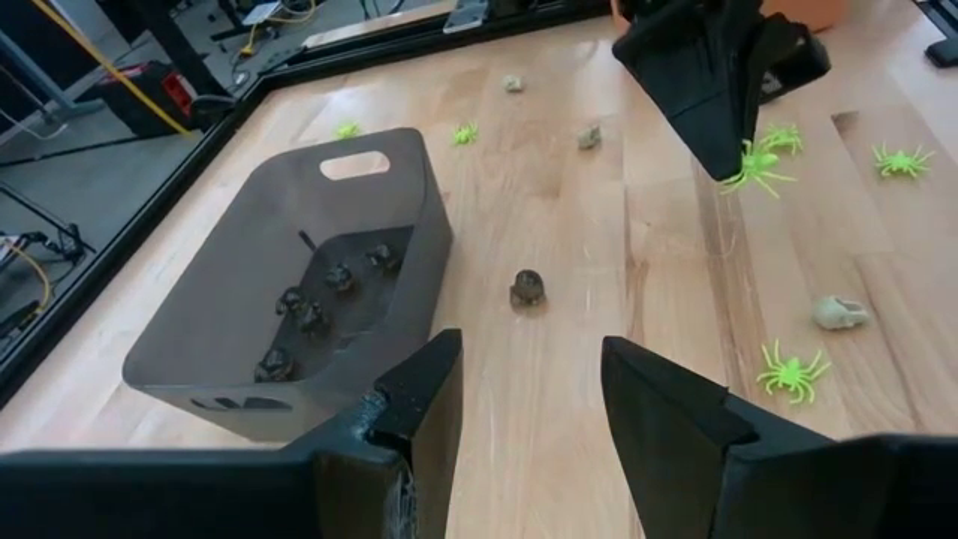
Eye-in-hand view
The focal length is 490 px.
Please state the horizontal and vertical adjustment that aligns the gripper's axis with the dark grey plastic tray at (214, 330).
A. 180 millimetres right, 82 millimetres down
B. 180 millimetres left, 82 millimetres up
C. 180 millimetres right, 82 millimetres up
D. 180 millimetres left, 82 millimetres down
D.
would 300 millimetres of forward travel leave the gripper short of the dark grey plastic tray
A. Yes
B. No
B.
